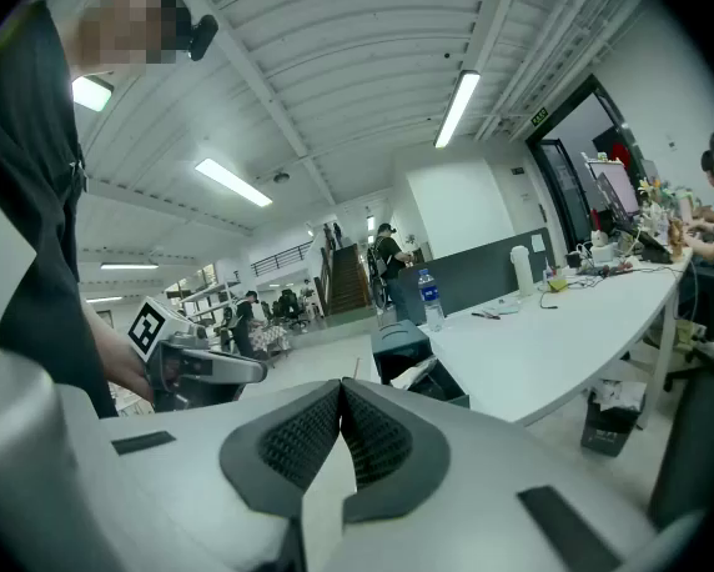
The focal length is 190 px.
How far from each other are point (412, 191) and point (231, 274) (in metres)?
3.907

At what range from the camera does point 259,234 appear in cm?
378.4

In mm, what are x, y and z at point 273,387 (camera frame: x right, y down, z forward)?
(-1067, 1337, 2145)

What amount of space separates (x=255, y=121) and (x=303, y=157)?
0.777 m

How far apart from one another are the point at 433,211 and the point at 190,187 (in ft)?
11.108

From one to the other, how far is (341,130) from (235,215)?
2.351 meters

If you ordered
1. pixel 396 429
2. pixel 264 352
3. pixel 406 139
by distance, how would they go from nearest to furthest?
1. pixel 396 429
2. pixel 406 139
3. pixel 264 352

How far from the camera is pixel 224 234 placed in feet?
10.676

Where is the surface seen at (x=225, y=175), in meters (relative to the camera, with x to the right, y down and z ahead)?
(-1.326, -1.140, 1.496)

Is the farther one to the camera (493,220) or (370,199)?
(370,199)

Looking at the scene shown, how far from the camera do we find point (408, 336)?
0.508 m

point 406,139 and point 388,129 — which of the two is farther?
point 406,139

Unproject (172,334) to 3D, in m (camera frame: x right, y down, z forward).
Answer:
(-0.240, 0.064, 0.178)

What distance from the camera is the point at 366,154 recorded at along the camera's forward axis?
2511 mm

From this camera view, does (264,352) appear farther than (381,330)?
Yes

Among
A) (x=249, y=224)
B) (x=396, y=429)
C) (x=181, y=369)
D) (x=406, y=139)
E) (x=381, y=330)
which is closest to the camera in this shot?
(x=396, y=429)

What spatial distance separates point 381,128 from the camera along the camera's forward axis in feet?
6.616

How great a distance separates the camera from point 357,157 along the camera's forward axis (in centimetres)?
254.6

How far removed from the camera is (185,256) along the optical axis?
11.012 feet

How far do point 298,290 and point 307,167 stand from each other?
2.495 meters

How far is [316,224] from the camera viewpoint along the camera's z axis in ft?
13.200

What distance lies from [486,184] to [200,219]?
4593mm

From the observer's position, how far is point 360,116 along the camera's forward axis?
1.790m
